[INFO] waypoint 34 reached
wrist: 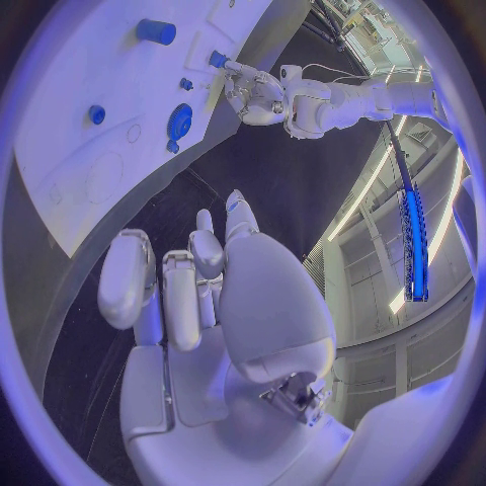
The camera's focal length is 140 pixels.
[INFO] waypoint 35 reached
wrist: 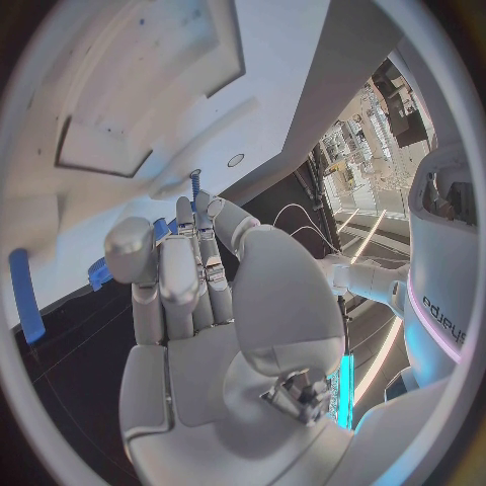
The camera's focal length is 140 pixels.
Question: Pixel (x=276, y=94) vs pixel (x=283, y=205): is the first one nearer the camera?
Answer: Yes.

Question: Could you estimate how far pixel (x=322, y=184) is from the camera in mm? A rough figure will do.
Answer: 571 mm.

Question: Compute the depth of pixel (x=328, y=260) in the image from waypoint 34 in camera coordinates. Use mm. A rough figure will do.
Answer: 1904 mm.

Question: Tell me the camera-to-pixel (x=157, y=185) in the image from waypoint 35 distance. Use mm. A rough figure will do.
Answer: 101 mm.

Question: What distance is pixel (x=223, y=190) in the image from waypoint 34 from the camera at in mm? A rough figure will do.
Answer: 1044 mm.

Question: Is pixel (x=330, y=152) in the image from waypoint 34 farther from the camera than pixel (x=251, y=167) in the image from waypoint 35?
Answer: Yes.

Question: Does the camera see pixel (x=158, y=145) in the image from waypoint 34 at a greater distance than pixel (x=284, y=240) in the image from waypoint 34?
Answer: No.

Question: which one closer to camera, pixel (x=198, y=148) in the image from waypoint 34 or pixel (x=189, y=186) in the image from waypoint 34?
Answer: Pixel (x=198, y=148) in the image from waypoint 34.

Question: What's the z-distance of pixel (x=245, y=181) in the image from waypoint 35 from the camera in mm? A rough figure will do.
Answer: 283 mm.

